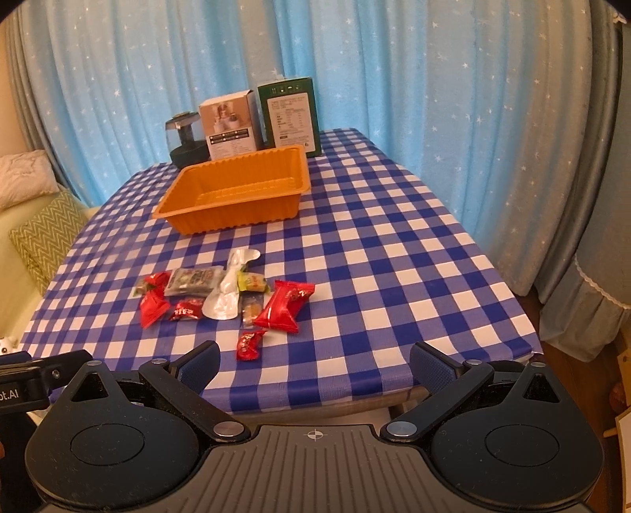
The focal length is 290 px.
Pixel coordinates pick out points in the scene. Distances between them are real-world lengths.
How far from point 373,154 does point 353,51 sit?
1.316 ft

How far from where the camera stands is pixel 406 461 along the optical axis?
0.046 metres

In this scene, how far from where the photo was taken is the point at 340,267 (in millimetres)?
389

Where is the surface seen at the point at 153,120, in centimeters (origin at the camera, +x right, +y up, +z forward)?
(-67.0, 63.6, 97.3)

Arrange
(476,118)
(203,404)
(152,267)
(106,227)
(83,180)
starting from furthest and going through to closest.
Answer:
(83,180), (476,118), (106,227), (152,267), (203,404)

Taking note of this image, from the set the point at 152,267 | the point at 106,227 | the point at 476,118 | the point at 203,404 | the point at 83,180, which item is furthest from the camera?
the point at 83,180

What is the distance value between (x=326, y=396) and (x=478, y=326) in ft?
0.596

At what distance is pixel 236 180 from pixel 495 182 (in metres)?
0.979

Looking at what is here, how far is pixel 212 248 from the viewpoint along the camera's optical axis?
0.460 metres

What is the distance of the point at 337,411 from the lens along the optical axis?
0.825 feet

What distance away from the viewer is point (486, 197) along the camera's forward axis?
1029 mm

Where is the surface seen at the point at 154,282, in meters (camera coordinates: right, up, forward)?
(-0.233, -0.013, 0.384)

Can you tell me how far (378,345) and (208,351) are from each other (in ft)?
0.702

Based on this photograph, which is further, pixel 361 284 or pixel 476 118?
pixel 476 118

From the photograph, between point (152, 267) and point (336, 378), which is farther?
point (152, 267)

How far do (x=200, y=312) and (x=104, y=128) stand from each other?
1307mm

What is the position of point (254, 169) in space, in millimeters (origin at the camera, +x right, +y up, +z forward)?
(-129, 221, 595)

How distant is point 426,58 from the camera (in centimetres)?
70.7

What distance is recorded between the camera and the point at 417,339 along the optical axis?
290 millimetres

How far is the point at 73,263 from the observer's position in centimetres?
49.2

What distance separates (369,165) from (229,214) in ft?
1.092

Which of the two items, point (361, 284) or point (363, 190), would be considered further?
point (363, 190)

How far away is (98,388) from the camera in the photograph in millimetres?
68
